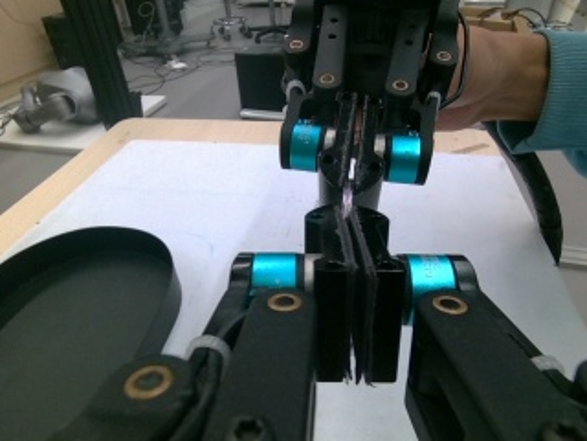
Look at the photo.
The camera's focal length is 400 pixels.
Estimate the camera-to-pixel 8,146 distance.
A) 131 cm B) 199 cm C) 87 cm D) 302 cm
B) 199 cm

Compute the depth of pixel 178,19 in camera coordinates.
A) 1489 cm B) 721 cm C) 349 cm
C) 349 cm

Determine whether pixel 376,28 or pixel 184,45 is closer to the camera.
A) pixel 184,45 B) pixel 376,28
B) pixel 376,28

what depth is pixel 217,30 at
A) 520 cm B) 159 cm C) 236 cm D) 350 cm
D) 350 cm

